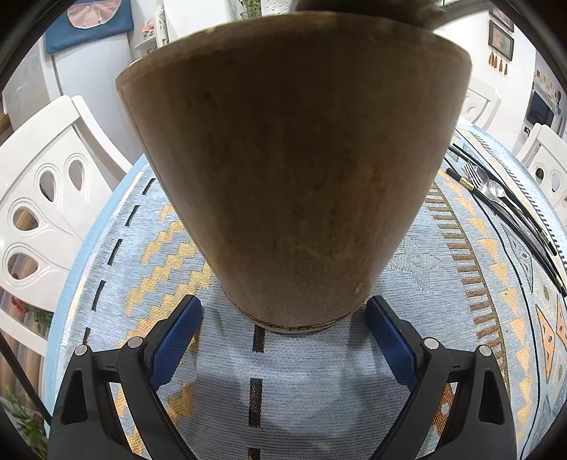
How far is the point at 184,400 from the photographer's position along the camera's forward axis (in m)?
0.082

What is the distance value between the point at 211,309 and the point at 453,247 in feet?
0.600

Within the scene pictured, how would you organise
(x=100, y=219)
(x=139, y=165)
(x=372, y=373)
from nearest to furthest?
(x=372, y=373)
(x=100, y=219)
(x=139, y=165)

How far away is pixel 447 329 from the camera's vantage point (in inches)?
3.83

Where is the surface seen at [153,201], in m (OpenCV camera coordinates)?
(-0.119, -0.034, 0.178)

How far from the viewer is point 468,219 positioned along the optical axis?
15.3cm

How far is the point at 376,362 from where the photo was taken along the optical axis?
93mm

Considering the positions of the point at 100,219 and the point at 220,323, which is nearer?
the point at 220,323

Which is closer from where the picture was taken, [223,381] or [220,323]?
[223,381]

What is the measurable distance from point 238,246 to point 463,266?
168 millimetres

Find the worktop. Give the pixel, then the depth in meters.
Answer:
[318,389], 0.087 meters

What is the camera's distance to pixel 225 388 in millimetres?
88

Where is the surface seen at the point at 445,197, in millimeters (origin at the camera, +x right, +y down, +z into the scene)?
(166, -40, 171)

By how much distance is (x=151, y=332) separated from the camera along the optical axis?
2.88 inches

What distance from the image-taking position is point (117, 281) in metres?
0.126

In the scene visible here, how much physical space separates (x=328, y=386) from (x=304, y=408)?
0.054ft

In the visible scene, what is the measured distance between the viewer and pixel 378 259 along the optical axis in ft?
0.211
